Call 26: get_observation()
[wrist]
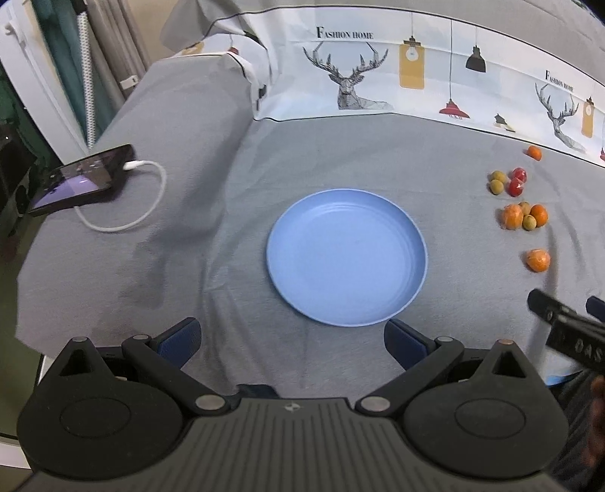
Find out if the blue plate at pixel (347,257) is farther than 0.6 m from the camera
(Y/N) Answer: N
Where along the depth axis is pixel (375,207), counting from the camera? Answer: 0.381 m
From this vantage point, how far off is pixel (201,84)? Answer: 0.360 m
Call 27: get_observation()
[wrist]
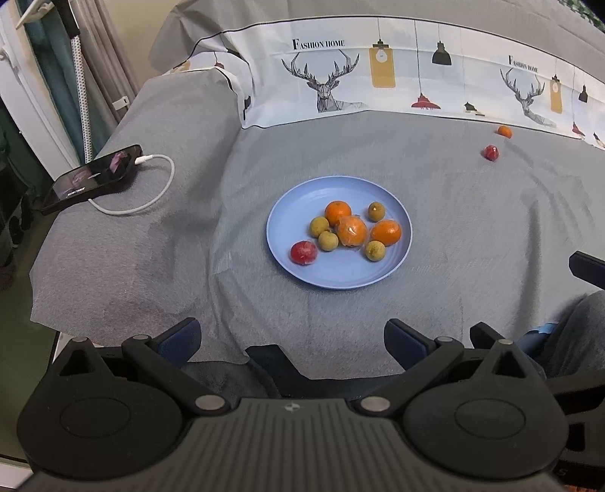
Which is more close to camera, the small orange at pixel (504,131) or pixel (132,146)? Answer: Pixel (132,146)
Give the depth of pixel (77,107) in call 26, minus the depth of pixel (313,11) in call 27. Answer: 0.099 m
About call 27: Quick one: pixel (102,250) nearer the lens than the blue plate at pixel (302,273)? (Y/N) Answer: Y
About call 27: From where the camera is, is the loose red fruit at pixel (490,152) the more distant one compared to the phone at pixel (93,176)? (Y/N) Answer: Y
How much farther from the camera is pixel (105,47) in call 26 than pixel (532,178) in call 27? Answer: 0.087 m
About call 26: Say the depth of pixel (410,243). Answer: 0.346 m
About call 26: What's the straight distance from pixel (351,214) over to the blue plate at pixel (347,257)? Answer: 0.068 m
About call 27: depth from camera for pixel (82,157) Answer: 0.713 m
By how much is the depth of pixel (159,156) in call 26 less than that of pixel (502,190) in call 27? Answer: 0.128 m
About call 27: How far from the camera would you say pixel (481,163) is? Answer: 0.449 m
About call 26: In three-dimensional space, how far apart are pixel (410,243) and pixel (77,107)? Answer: 0.972 m
